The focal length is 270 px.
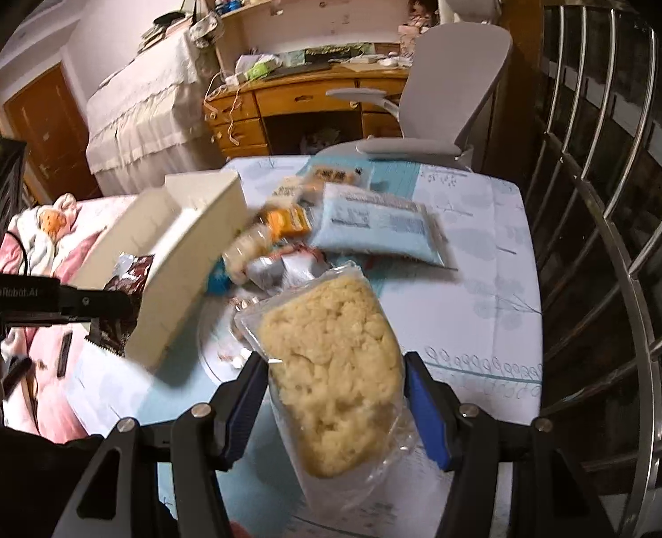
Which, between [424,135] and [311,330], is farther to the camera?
[424,135]

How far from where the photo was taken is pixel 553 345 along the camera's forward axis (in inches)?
15.67

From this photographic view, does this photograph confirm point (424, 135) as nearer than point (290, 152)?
Yes

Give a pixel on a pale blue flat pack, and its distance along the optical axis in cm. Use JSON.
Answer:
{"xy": [378, 224], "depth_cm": 31.8}

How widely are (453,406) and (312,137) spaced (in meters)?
1.75

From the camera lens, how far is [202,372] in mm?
289

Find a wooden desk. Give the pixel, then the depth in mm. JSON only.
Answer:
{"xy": [307, 99], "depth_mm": 1035}

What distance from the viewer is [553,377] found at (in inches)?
14.41

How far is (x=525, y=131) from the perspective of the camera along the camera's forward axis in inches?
22.99

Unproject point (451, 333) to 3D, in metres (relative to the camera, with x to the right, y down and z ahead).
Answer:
(0.134, 0.070, 0.278)

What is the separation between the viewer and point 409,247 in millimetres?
301

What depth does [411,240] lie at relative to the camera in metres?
0.30

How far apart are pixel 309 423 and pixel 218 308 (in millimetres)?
287

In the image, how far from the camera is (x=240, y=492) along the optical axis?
196mm

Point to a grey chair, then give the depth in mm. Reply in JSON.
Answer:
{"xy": [449, 90], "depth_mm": 580}

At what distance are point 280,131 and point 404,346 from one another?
4.637 feet

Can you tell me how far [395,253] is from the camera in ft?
1.00

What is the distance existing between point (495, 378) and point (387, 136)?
109.5 cm

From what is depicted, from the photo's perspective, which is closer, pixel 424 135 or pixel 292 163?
pixel 292 163

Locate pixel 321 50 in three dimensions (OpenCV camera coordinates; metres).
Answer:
(-0.054, -1.210, 1.149)
